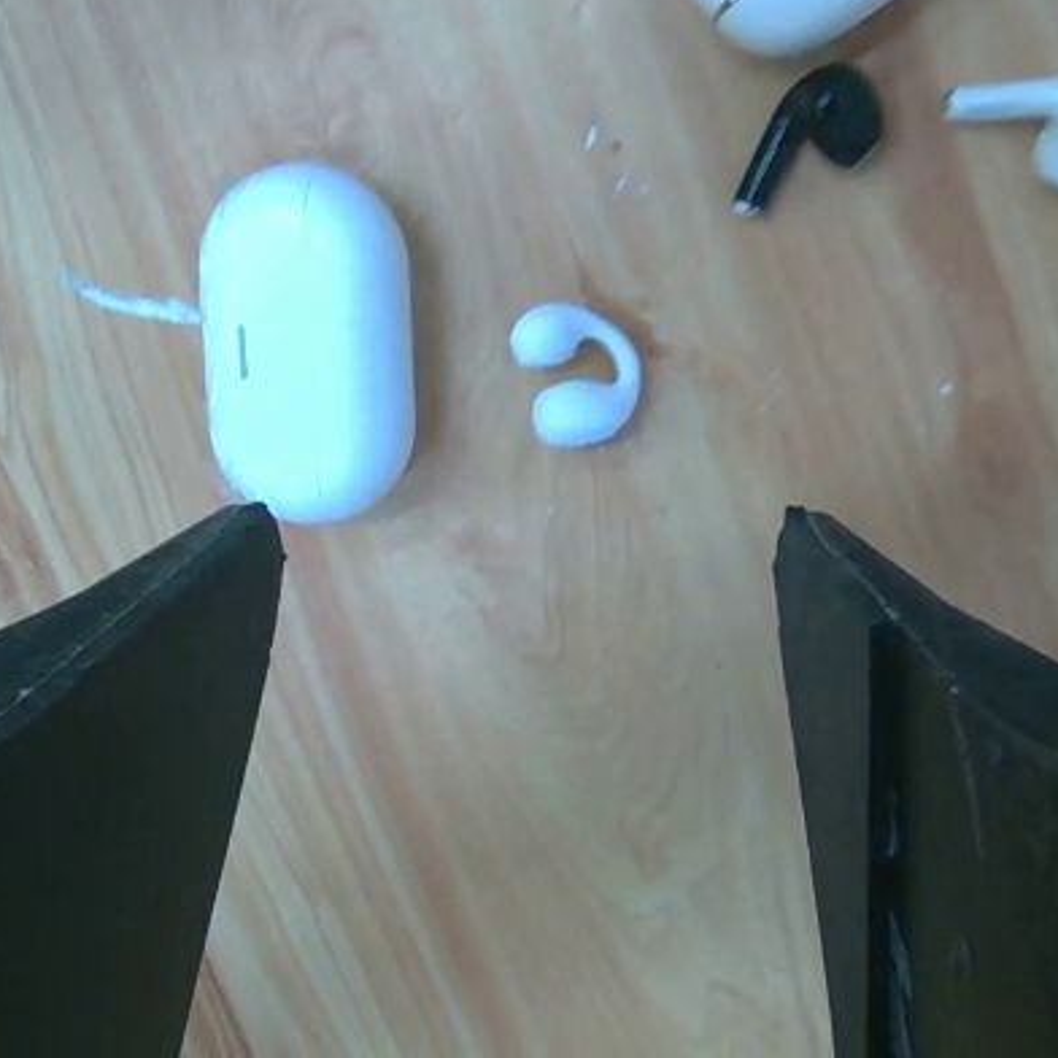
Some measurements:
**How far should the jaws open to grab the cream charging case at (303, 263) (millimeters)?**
~38 mm

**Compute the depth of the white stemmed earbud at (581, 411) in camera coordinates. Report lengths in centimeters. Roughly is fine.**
~22 cm

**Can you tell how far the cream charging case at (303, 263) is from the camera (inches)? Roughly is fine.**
~8 in

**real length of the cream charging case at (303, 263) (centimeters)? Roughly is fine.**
~7 cm

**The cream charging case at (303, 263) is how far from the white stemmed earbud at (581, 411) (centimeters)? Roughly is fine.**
~6 cm

